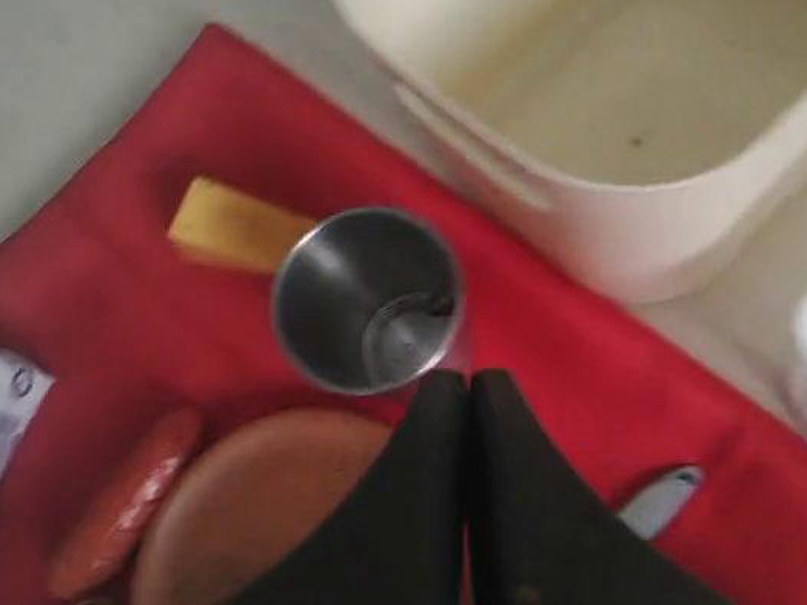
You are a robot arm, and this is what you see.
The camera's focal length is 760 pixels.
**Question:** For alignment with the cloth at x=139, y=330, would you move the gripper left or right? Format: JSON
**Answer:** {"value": "left"}

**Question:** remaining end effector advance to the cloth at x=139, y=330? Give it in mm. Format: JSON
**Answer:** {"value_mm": 250}

